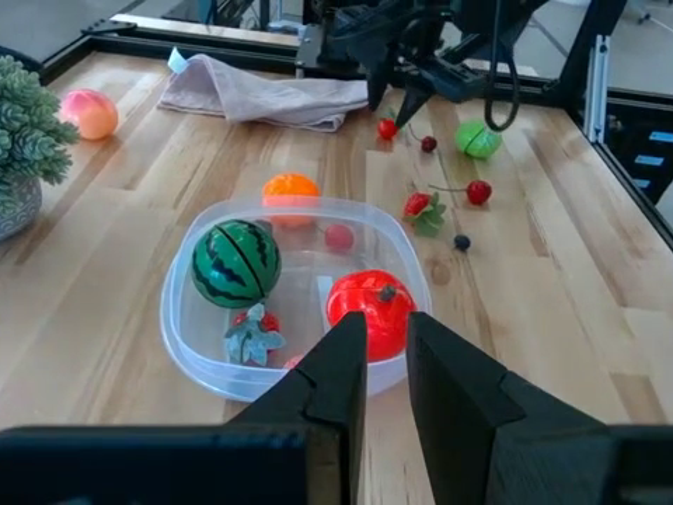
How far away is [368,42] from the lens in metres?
0.46

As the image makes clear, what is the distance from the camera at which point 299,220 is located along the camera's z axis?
1.255ft

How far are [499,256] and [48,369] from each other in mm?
363

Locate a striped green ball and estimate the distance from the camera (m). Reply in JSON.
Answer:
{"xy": [234, 263], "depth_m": 0.295}

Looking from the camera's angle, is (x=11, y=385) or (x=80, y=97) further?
(x=80, y=97)

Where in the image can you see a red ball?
(372, 312)

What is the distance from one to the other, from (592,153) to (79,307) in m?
0.61

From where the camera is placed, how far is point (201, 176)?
18.34 inches

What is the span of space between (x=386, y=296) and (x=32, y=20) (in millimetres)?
757

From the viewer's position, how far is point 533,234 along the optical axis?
1.455 feet

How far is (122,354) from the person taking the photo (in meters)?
0.31

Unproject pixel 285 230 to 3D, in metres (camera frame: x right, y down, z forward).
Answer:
(-0.043, -0.019, 0.390)

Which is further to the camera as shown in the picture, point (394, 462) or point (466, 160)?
point (466, 160)

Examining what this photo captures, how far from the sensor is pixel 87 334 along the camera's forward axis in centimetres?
31.4

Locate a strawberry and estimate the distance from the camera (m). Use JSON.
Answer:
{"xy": [424, 211], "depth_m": 0.423}

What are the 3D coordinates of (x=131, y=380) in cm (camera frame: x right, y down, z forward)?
(-13.1, 8.2, 29.3)

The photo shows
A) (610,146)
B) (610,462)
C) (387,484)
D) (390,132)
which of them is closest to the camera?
(610,462)

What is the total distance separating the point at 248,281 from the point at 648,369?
0.30 metres

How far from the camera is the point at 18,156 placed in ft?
1.02

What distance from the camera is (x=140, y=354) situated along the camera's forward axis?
307 millimetres
